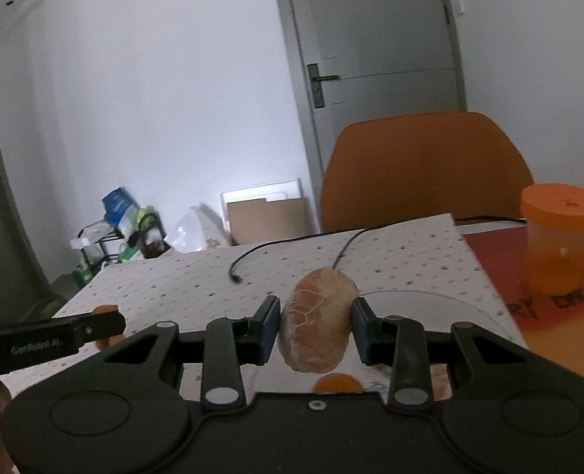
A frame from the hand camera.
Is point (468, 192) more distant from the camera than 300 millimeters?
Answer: Yep.
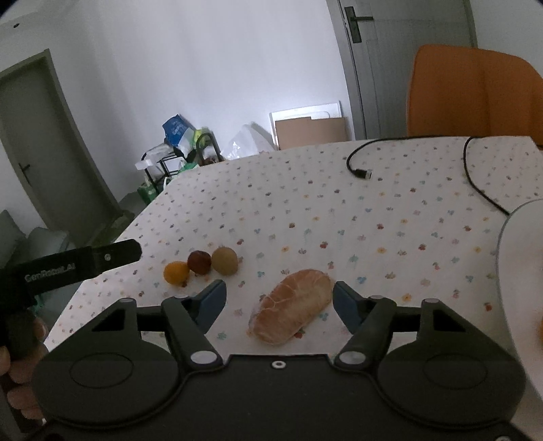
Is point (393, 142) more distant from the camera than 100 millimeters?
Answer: Yep.
